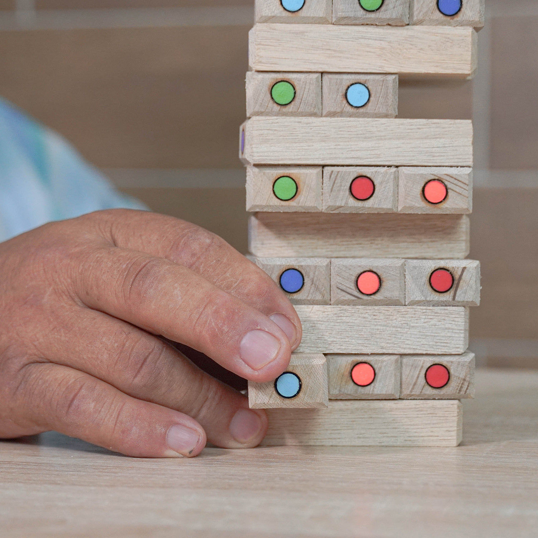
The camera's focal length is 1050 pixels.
the wooden block located at [356, 142] distance from the bottom block layer located at [368, 424]: 0.093 m
point [136, 216] distance from point [153, 432]: 0.081 m
point [463, 5] distance from point [66, 340]: 0.171 m
distance from camera to the bottom block layer located at [368, 424]: 0.348 m
depth of the wooden block located at [356, 142]: 0.345 m
point [136, 216] range from camera: 0.367 m
